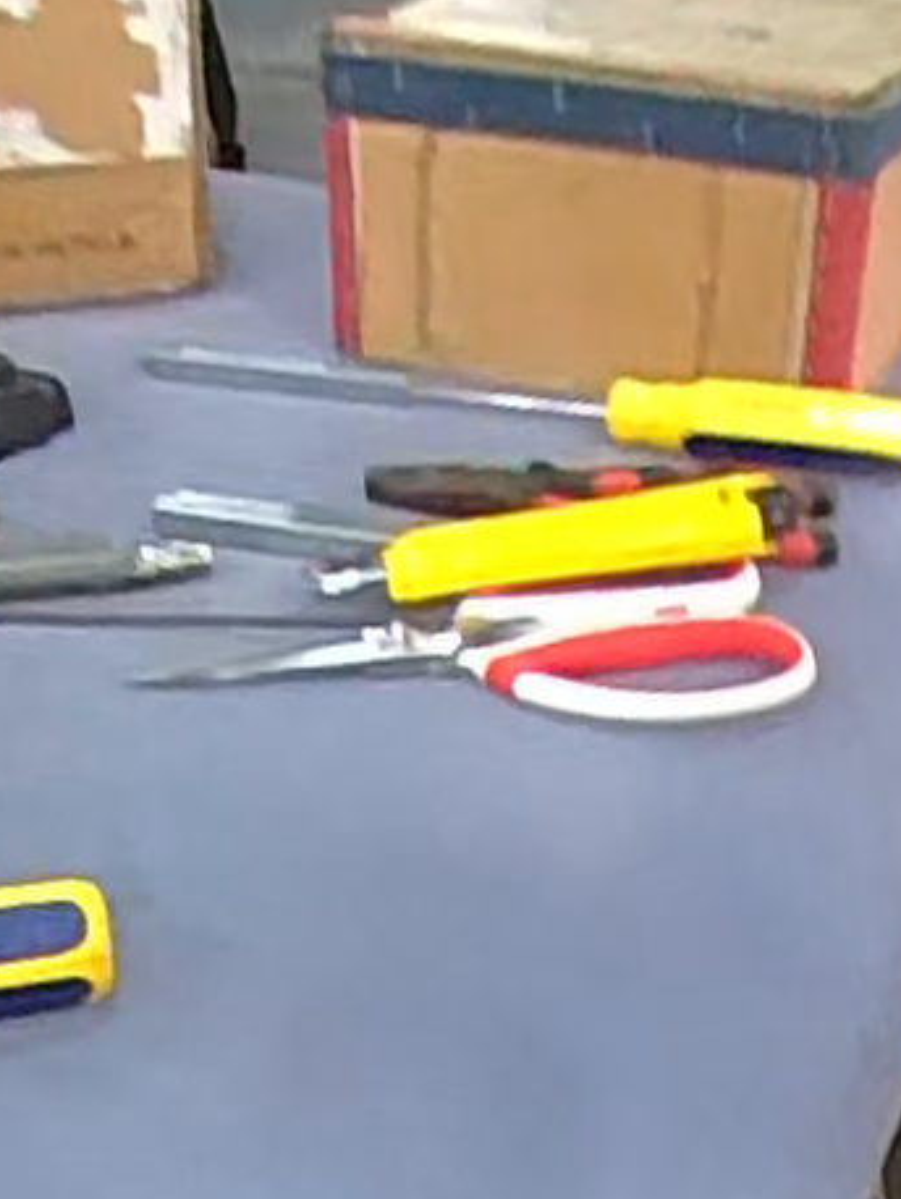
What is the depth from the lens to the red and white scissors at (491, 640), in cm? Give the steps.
Edge pixels: (147, 688), (778, 618)
Actual span across the view ≈ 18.1 cm
Apparent span = sqrt((778 - 147)^2 + (688 - 618)^2) = 635 px
Focal length ≈ 2030 px
Depth = focal length * actual span / apparent span = 2030 * 18.1 / 635 = 57.9 cm
